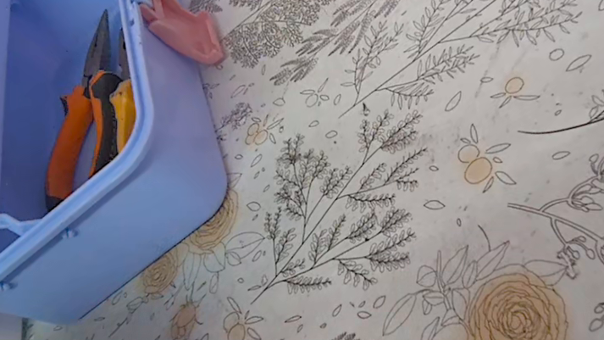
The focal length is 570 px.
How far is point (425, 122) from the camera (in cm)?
28.2
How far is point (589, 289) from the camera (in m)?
0.212
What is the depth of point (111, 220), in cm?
29.1
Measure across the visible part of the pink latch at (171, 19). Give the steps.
Real size: about 5.8 cm
Edge pixels: (142, 2), (225, 52)
Apparent size = sqrt((225 - 142)^2 + (52 - 2)^2) = 97 px
